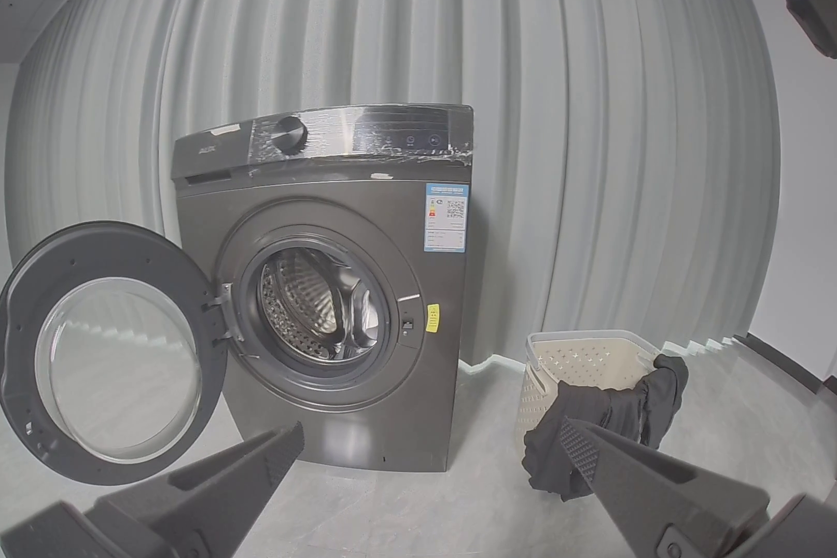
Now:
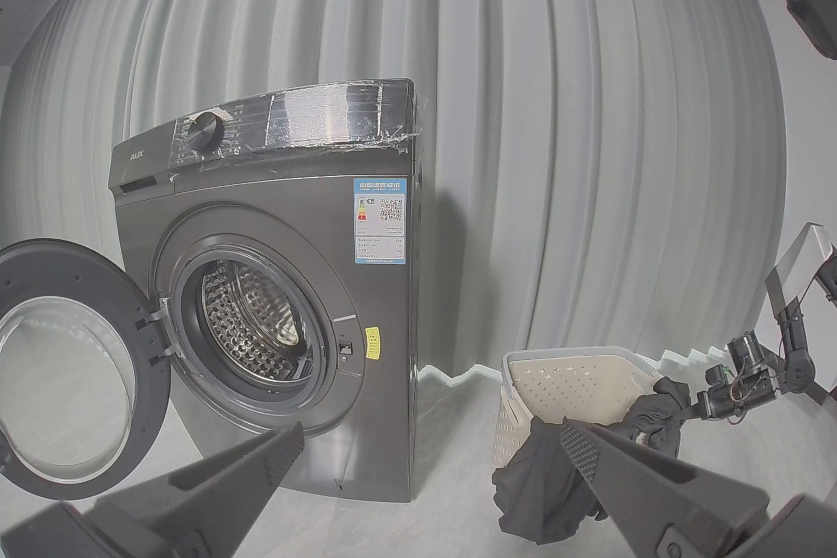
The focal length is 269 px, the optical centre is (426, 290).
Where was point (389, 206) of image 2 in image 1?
[454, 206]
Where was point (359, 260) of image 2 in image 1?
[427, 248]
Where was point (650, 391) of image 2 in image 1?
[651, 368]
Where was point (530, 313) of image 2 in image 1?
[543, 304]
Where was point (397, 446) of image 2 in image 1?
[442, 413]
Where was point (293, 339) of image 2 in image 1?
[333, 326]
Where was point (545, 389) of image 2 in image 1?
[563, 366]
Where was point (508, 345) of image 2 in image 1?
[524, 333]
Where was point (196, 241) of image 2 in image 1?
[269, 231]
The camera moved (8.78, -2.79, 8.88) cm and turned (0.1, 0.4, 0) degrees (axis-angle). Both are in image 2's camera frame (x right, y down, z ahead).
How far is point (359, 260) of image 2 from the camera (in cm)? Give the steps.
Same point in image 1: (427, 248)
Lens distortion: small
Without the rotation = (427, 248) rotated by (-0.1, -0.4, 0) degrees = (425, 248)
Parallax in x = 425 - 359 = 66 px
Pixels from centre = 425 - 426 = -1 px
Depth = (focal length · move right - pixels from centre · move ahead) / parallax = (269 · 8.78 - (-1) · 8.88) / 66 = (2361.82 - (-8.88)) / 66 = 2370.7 / 66 = 35.9 cm
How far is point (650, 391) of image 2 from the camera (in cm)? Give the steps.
Same point in image 1: (651, 368)
Lens distortion: too large to triangulate
Estimated depth ≈ 50.9 cm
